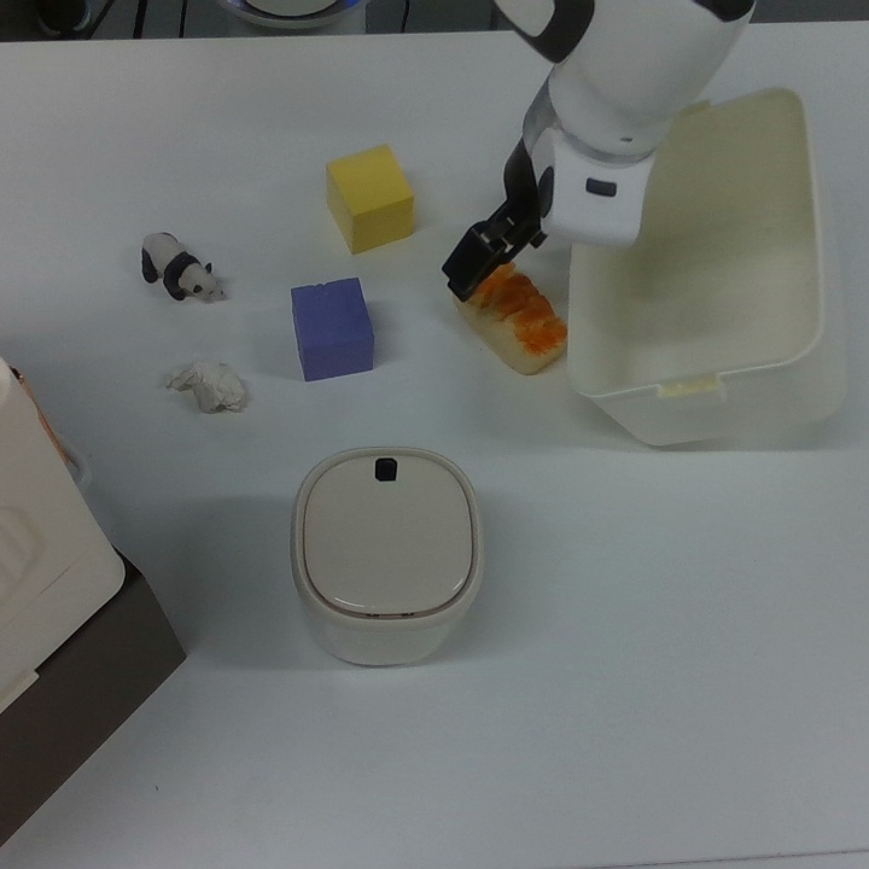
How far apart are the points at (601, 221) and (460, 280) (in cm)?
15.4
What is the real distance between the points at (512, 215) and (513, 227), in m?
0.009
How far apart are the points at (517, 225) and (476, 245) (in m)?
0.035
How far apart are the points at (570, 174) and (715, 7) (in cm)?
13.9
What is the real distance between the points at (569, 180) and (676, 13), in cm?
13.0
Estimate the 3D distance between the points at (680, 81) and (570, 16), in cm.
7.7
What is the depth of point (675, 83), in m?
0.644
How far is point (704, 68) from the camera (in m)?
0.638
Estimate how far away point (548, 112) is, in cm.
71.1
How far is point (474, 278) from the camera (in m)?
0.824
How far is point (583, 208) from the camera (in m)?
0.704
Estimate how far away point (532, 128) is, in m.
0.735
